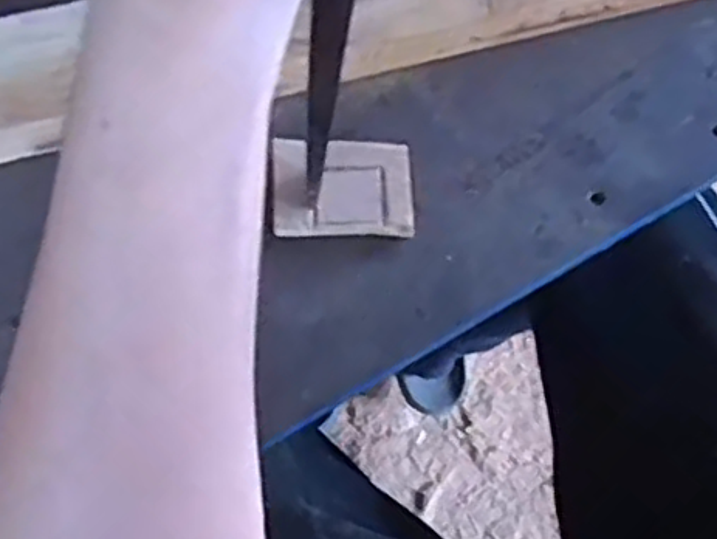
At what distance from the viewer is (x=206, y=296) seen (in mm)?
205

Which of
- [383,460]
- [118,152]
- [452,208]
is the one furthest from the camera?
[383,460]

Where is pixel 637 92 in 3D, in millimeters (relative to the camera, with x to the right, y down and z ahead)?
(131, -83, 425)

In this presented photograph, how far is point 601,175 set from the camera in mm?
409

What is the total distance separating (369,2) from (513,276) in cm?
14.1

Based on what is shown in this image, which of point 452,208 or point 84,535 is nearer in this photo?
point 84,535

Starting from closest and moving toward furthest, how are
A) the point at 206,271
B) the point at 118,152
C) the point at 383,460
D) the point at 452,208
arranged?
the point at 118,152
the point at 206,271
the point at 452,208
the point at 383,460

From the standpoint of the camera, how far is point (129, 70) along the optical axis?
17.9cm

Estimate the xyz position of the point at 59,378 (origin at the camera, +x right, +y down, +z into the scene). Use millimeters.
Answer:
(-64, 23, 195)

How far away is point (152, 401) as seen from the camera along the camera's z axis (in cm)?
19.9

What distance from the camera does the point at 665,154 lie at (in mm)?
413

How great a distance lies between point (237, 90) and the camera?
0.630 feet

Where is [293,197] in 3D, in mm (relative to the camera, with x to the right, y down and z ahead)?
(-28, -31, 400)

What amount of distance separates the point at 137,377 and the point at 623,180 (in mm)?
277

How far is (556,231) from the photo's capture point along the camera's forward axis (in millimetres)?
397

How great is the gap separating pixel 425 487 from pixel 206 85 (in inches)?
37.43

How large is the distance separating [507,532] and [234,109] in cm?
95.9

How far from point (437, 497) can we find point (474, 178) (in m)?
0.739

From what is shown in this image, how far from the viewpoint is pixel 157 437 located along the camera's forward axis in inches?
7.89

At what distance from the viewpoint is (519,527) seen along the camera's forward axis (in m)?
1.065

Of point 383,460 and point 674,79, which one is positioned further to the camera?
point 383,460

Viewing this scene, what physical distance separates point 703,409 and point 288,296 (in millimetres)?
273

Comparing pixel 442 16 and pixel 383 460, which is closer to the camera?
pixel 442 16
